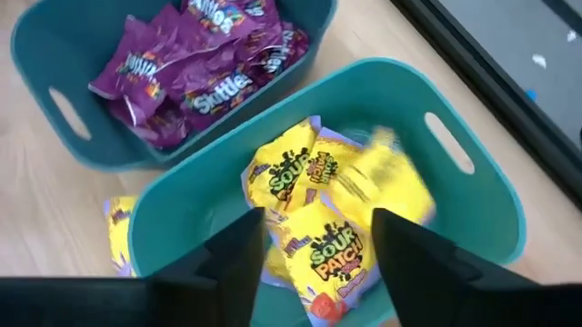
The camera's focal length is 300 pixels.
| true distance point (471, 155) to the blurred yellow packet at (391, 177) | 4.9 cm. |
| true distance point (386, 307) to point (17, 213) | 31.4 cm. |
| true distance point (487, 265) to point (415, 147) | 16.6 cm. |
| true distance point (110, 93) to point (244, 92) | 11.5 cm. |
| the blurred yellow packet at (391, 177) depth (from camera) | 19.9 cm. |
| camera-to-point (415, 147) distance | 22.0 cm. |
